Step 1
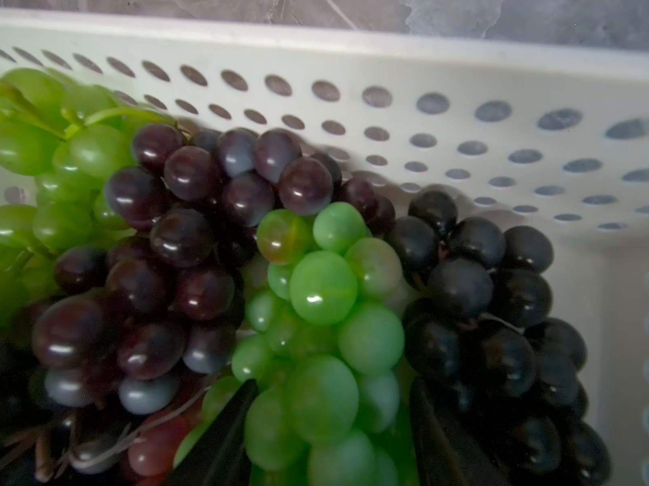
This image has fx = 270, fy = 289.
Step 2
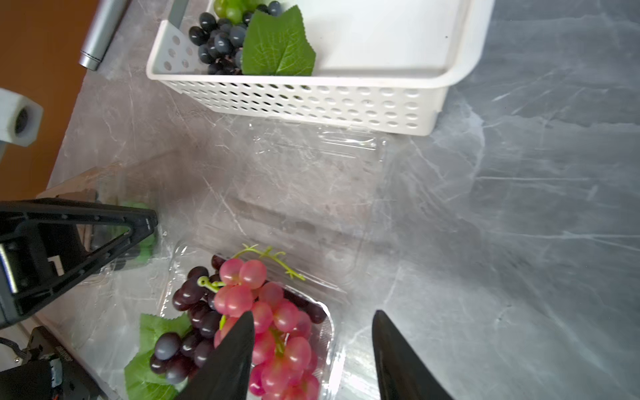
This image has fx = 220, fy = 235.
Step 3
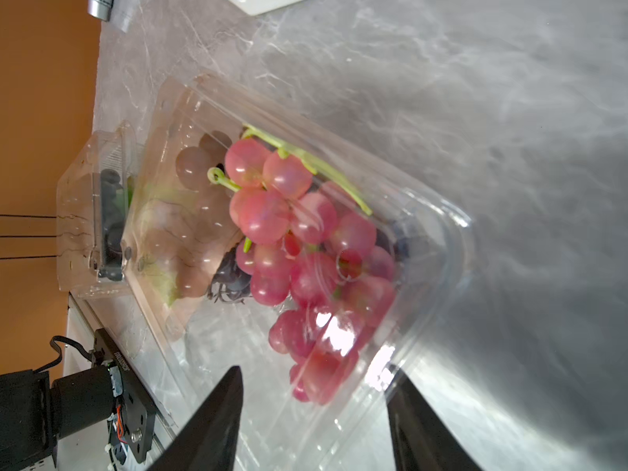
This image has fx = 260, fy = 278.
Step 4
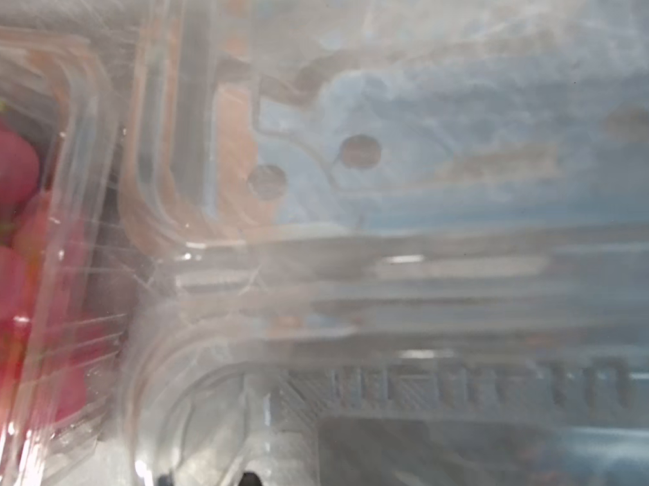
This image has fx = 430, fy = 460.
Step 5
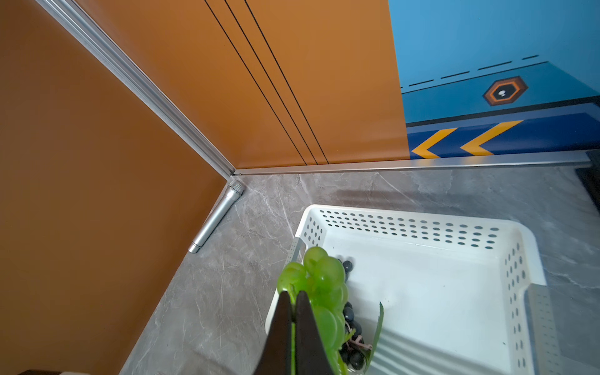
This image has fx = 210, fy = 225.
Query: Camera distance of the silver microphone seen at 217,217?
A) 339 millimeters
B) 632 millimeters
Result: B) 632 millimeters
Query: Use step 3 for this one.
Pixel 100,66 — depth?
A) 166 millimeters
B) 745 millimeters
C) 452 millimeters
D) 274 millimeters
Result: C) 452 millimeters
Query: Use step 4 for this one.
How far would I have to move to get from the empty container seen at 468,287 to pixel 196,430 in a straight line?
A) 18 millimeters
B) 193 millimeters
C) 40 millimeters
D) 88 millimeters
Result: D) 88 millimeters
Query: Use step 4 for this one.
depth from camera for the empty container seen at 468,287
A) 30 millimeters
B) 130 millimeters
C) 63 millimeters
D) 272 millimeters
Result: B) 130 millimeters
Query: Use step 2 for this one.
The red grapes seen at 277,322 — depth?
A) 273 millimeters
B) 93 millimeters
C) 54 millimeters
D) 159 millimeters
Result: D) 159 millimeters
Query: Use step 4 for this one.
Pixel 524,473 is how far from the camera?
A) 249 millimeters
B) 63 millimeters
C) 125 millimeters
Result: C) 125 millimeters
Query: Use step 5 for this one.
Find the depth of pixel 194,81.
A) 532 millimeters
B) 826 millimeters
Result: A) 532 millimeters
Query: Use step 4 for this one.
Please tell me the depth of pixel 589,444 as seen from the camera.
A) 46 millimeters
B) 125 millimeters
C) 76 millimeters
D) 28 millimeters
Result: B) 125 millimeters
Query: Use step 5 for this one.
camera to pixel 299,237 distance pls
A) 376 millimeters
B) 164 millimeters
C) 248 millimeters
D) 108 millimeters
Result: A) 376 millimeters
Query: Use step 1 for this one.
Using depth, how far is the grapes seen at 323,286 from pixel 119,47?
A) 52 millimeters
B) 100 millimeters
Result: B) 100 millimeters
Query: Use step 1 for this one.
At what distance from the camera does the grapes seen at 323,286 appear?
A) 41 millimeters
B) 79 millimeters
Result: B) 79 millimeters
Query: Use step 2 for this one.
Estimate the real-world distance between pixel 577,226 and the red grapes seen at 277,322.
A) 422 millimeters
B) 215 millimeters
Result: B) 215 millimeters
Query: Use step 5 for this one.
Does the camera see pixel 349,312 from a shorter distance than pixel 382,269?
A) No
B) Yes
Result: B) Yes
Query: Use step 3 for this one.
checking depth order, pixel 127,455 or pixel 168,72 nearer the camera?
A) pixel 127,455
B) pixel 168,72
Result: B) pixel 168,72
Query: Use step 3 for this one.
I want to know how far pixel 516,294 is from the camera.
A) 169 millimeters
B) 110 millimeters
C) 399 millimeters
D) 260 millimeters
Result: B) 110 millimeters
